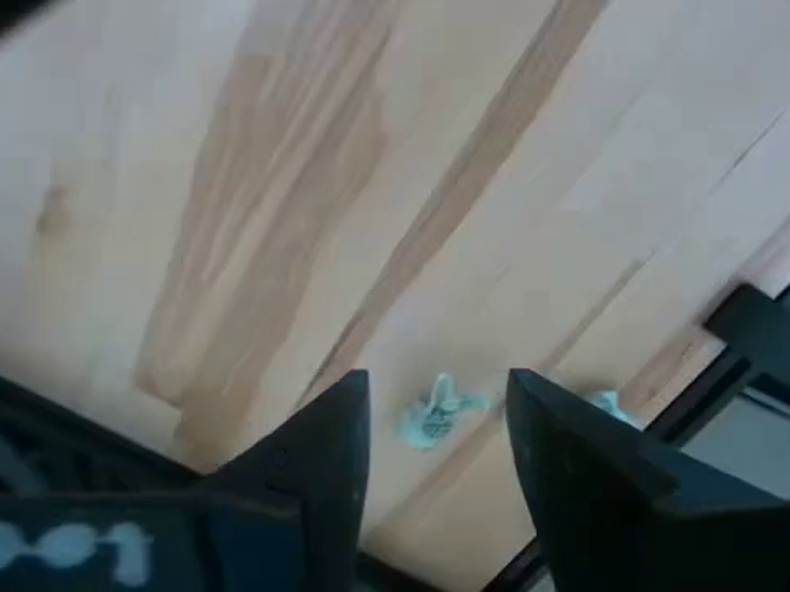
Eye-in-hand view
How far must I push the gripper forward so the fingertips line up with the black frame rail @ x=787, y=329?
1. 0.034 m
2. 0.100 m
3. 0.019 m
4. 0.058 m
2
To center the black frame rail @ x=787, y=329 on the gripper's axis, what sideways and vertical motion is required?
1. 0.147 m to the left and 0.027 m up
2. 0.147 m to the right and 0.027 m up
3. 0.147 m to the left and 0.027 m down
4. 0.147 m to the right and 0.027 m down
4
